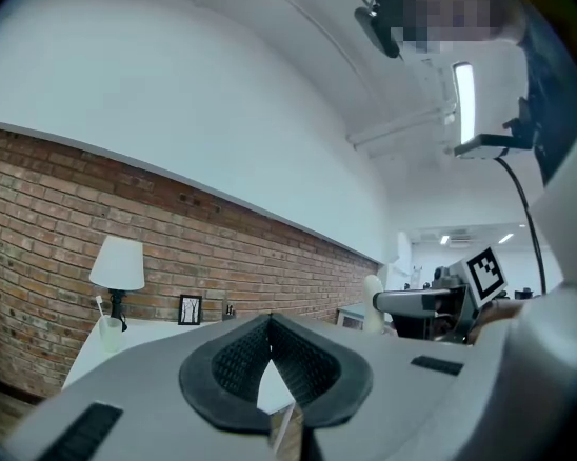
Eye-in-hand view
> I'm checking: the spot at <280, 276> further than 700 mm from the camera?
yes
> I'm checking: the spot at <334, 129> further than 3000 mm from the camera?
no
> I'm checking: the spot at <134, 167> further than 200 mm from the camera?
yes
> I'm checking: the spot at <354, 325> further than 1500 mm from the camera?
yes
